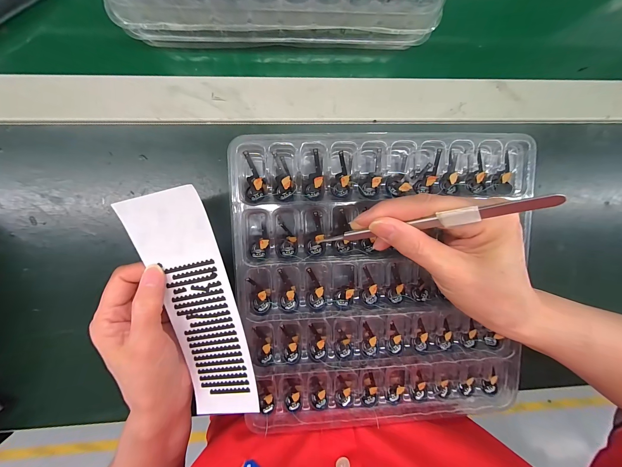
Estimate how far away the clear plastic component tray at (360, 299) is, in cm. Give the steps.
Endpoints: (228, 185), (535, 185)
True size ≈ 27.7 cm
Apparent size = 535 − 228 = 307 px
Focal length ≈ 260 px
Distance from the camera = focal length × true size / apparent size = 260 × 27.7 / 307 = 23.5 cm
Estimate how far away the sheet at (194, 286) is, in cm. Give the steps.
Endpoints: (153, 192), (244, 413)
True size ≈ 19.1 cm
Apparent size = √((244 − 153)² + (413 − 192)²) = 239 px
Distance from the camera = focal length × true size / apparent size = 260 × 19.1 / 239 = 20.8 cm
